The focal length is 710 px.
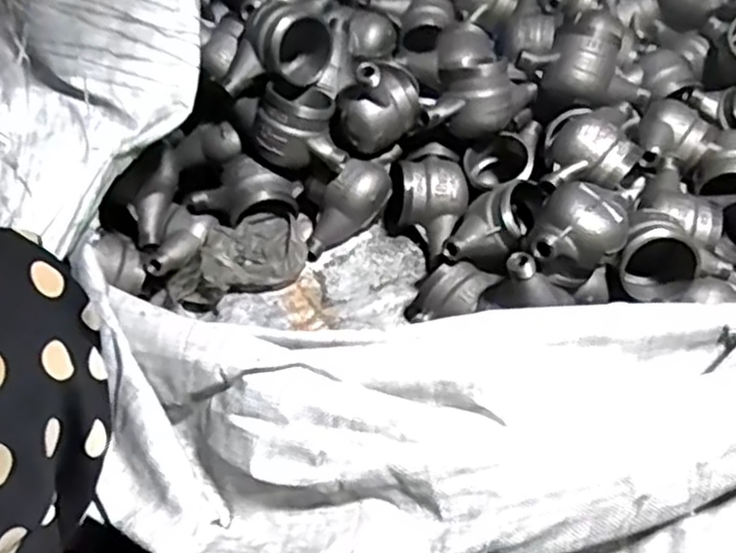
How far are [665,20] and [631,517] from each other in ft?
2.44

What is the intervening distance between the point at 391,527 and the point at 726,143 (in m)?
0.63

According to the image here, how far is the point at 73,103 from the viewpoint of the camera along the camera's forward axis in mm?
666

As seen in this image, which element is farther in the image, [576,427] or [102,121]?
[102,121]

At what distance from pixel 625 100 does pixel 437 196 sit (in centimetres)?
25.4

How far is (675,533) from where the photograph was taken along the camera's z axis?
0.57 m

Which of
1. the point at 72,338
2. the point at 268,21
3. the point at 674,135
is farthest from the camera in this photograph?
the point at 674,135

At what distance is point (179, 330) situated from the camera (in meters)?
0.57

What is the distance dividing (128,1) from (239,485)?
17.31 inches

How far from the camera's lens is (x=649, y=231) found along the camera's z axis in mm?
713

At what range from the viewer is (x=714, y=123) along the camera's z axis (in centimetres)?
89.2

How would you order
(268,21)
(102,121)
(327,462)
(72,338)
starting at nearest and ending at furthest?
(72,338)
(327,462)
(102,121)
(268,21)

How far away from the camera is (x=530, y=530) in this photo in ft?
1.61

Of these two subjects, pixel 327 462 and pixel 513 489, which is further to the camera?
pixel 327 462

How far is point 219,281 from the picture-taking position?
0.79 m

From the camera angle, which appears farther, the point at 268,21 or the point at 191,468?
the point at 268,21

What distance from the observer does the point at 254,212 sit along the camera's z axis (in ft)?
2.67

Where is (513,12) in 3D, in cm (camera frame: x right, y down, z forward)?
(20.7, -37.6, 101.0)

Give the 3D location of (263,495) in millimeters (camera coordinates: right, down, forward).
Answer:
(-82, 172, 558)

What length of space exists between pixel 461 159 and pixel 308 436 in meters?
0.43

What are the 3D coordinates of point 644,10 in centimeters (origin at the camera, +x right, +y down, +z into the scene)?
(38.7, -37.3, 99.6)

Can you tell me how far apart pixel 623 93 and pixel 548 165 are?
0.15 meters

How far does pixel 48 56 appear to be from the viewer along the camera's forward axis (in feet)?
2.03
